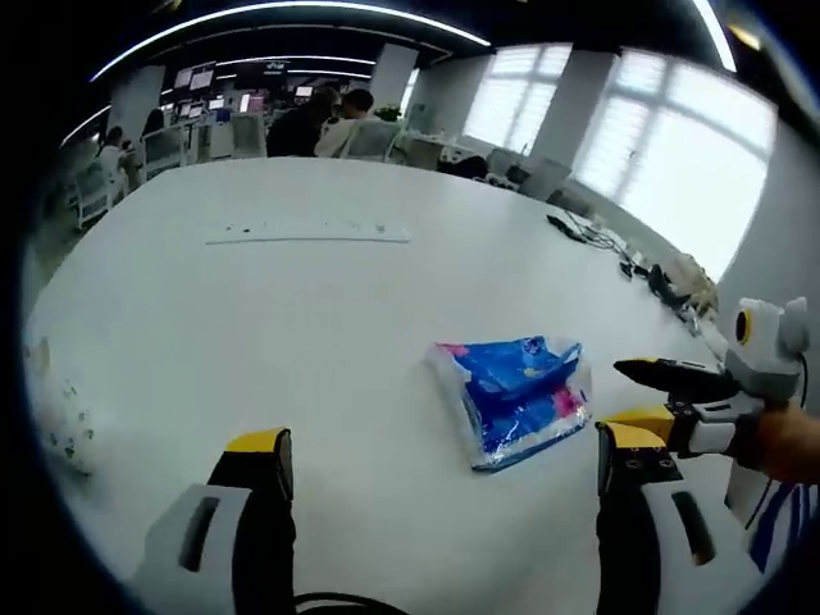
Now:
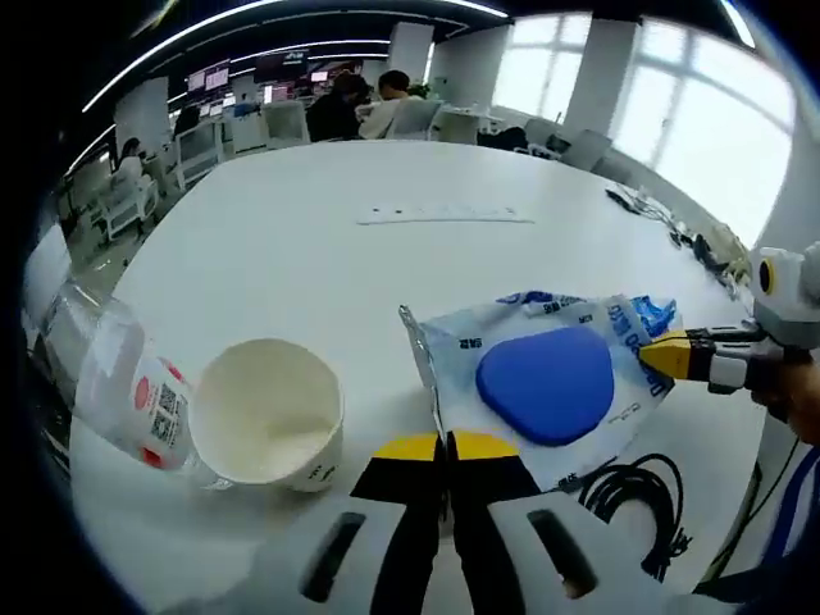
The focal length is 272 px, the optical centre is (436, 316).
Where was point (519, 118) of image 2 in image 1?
[485, 148]
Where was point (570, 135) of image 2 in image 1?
[531, 165]
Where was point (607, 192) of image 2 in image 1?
[549, 218]
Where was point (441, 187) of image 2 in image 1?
[318, 204]
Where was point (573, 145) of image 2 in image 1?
[532, 175]
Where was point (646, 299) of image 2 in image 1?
[537, 340]
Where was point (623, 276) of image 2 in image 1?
[515, 308]
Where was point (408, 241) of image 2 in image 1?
[232, 261]
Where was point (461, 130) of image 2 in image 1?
[425, 157]
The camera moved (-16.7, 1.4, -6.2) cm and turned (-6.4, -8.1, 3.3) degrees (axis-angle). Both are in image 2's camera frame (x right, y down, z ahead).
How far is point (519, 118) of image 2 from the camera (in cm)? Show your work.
Match in image 1: (485, 148)
Lens distortion: too large to triangulate
Estimated depth ≈ 287.6 cm
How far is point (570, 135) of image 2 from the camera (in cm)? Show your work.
Match in image 1: (531, 165)
Lens distortion: too large to triangulate
Estimated depth ≈ 220.3 cm
